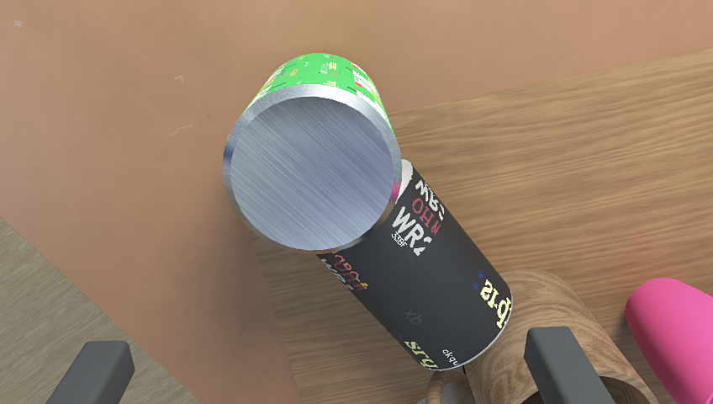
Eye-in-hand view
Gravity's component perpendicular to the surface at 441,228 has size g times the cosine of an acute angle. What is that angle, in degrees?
55°
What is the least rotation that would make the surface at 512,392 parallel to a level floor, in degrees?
90°
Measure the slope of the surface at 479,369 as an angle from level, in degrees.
90°
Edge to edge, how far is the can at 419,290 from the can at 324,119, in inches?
0.2in
